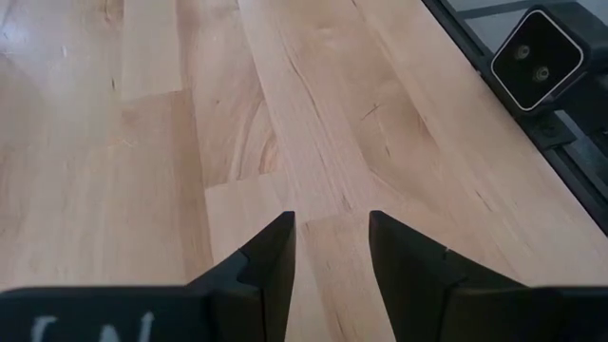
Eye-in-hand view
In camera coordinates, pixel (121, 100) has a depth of 0.201 m.
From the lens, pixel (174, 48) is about 0.225 m away.
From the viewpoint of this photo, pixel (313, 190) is 0.168 m away.
